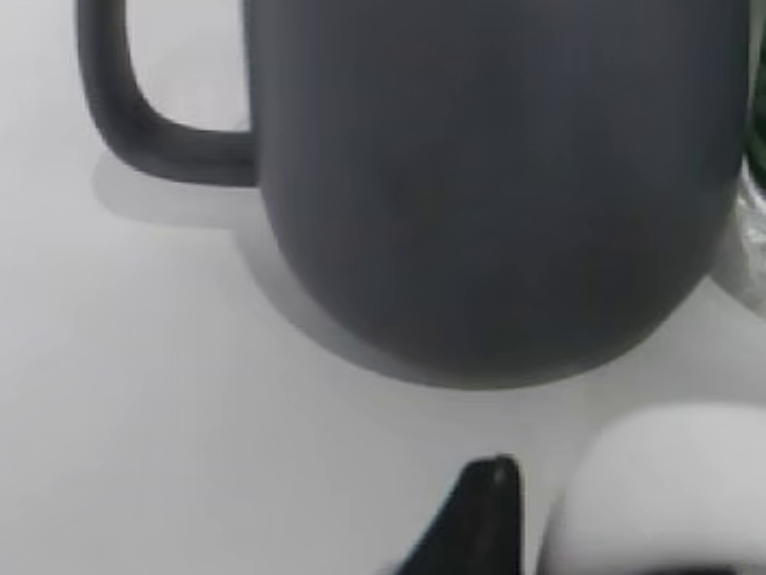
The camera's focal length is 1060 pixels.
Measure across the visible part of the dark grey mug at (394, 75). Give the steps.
True size ~ 12.1 cm
Edges: (81, 75), (747, 75)
Size in the image = 747 - 81 = 666 px
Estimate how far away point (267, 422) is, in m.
0.185
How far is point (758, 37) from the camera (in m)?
0.185
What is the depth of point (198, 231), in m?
0.225
